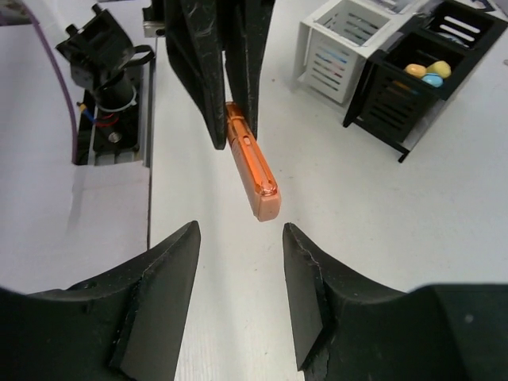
Robot, how far forward along the gripper's axis is the black container at column 392, row 101 from your fingertips? Round it. -> 28 cm.
For the black container at column 392, row 101, what's the left/right correction for the gripper? Round it. -> Right 19 cm.
Would you need to slide right to line up with the white container at column 339, row 36? -> Yes.
How far does the TCP still need to travel forward to reach the level of the white container at column 339, row 36? Round it. -> 34 cm.
How far to the side of the end effector does the orange highlighter lie? Round it. -> Right 1 cm.
